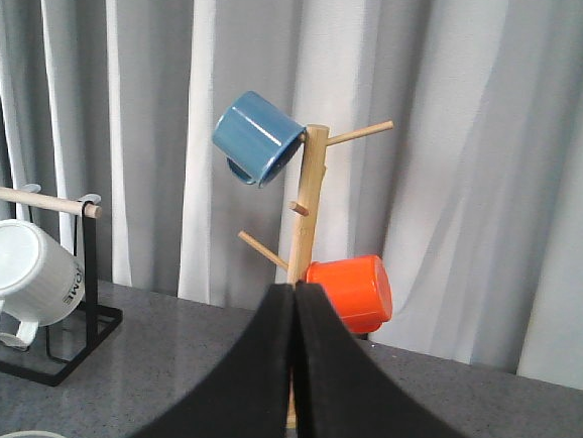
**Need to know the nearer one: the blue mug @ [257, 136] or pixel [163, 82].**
the blue mug @ [257, 136]

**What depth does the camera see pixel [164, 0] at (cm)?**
roughly 59.7 centimetres

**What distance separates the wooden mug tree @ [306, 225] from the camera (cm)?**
roughly 48.5 centimetres

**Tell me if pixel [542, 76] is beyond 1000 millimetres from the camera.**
no

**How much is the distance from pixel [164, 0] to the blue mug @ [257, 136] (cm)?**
roughly 26.9 centimetres

